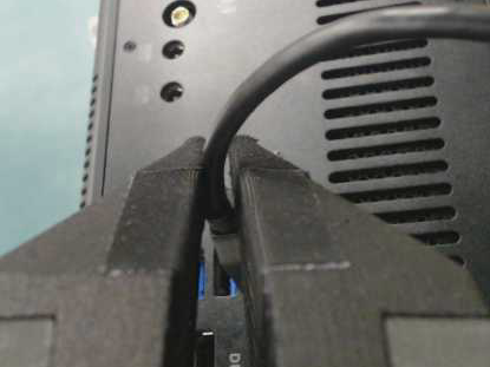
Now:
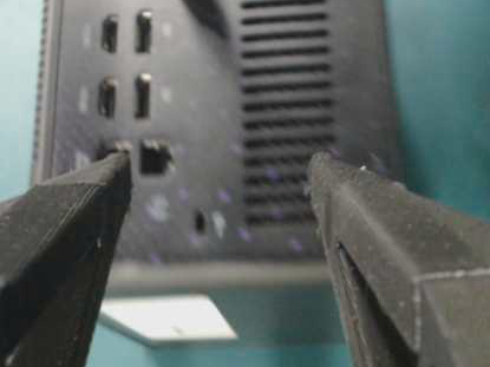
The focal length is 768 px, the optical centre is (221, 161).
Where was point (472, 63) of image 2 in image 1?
out of view
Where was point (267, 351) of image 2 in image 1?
out of view
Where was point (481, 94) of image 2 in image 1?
out of view
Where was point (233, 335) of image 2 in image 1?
out of view
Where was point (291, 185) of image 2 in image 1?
out of view
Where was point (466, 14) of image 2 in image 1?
out of view
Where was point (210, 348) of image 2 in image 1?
out of view
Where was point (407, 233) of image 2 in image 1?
on the gripper
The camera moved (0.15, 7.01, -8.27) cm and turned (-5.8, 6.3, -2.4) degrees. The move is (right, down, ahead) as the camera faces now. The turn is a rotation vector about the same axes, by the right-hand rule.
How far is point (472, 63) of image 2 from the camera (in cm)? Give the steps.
In image 1: out of view, so can't triangulate
Depth by eye ≈ 44.7 cm
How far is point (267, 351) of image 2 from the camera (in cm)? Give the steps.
In image 1: out of view, so can't triangulate
Depth by eye ≈ 39.8 cm
